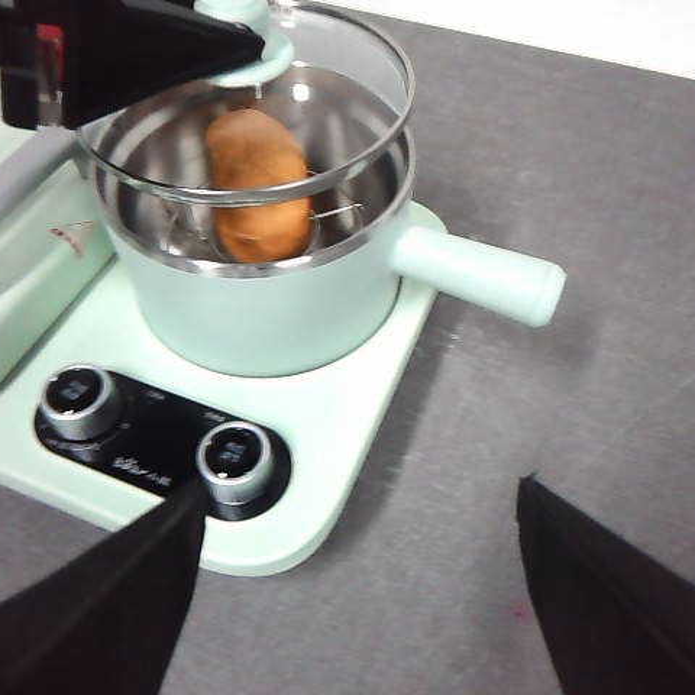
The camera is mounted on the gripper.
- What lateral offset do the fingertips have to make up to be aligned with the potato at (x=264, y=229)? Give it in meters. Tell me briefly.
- I'd say 0.046 m to the left.
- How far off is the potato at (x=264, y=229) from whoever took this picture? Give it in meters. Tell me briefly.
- I'd say 0.313 m.
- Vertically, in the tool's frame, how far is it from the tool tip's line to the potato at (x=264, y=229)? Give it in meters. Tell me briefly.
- Move 0.011 m up.
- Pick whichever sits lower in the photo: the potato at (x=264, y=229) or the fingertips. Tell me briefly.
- The fingertips are lower in the photo.
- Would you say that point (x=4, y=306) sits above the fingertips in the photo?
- Yes.
